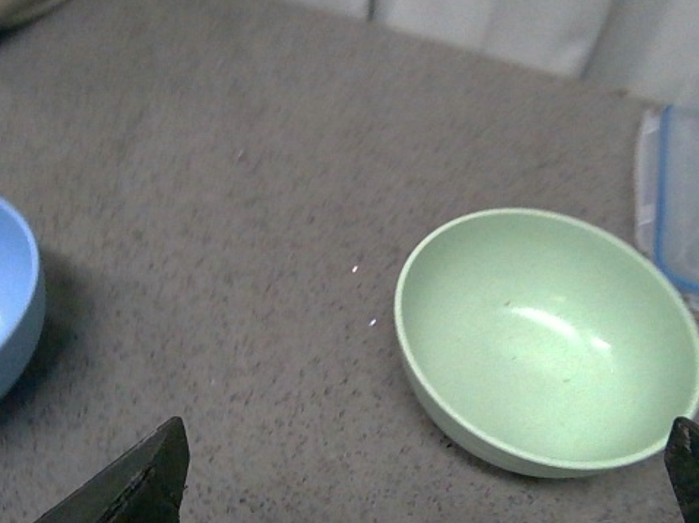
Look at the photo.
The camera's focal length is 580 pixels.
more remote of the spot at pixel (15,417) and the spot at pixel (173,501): The spot at pixel (15,417).
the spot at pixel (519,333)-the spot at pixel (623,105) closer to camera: The spot at pixel (519,333).
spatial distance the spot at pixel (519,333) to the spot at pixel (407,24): 33.6 cm.
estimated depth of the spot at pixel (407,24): 52.9 cm.
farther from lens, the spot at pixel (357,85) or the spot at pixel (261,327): The spot at pixel (357,85).
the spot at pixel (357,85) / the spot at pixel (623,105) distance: 21.9 cm.
